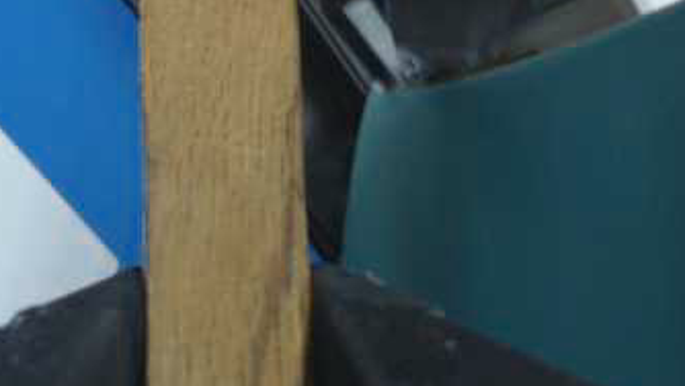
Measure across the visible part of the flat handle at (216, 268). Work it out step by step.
True size ≈ 1.7 cm
Edge pixels: (149, 270), (309, 267)
Apparent size = √((309 - 149)² + (270 - 267)²) = 160 px
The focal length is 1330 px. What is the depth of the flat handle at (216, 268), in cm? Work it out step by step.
Depth = focal length × true size / apparent size = 1330 × 1.7 / 160 = 14.1 cm
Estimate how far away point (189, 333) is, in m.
0.138
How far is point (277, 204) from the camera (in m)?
0.141
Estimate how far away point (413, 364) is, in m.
0.103
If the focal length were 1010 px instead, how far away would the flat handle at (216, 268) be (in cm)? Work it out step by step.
Depth = focal length × true size / apparent size = 1010 × 1.7 / 160 = 10.7 cm
